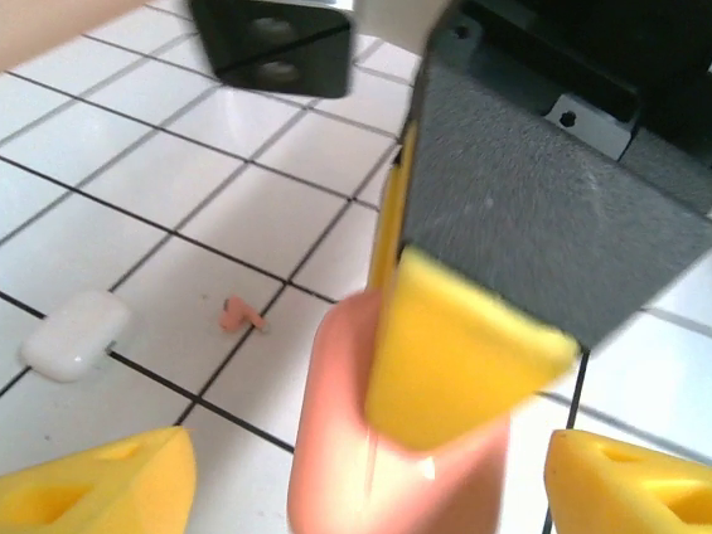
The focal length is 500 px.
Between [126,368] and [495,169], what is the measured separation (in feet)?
0.920

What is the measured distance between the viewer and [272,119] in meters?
0.480

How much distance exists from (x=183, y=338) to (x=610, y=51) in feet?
0.936

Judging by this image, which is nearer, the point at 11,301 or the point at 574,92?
the point at 574,92

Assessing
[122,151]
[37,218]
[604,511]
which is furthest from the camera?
[122,151]

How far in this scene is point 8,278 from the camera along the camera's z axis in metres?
0.339

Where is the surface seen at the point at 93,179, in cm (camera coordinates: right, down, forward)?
(-21.5, -7.2, 41.0)

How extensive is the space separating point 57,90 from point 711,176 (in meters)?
0.566

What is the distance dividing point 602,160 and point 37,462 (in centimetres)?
29.9

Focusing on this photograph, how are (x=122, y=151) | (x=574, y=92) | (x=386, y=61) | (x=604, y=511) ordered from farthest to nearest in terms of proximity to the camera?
(x=386, y=61) > (x=122, y=151) > (x=574, y=92) > (x=604, y=511)

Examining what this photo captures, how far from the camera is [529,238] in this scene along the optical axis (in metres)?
0.080

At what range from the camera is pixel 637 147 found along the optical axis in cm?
9.1

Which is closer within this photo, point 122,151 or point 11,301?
point 11,301

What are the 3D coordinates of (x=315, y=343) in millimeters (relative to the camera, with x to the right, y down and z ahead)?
(-9, 17, 108)

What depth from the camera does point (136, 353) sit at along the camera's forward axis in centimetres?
30.6

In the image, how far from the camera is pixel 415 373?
0.284 feet

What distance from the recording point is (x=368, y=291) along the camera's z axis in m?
0.114

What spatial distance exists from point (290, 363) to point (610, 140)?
247 millimetres

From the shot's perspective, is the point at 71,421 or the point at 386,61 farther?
the point at 386,61

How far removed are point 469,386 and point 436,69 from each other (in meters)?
0.054

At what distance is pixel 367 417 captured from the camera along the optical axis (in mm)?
95

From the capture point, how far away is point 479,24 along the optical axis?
0.310 ft

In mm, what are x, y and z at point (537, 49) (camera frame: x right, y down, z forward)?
(35, -42, 95)
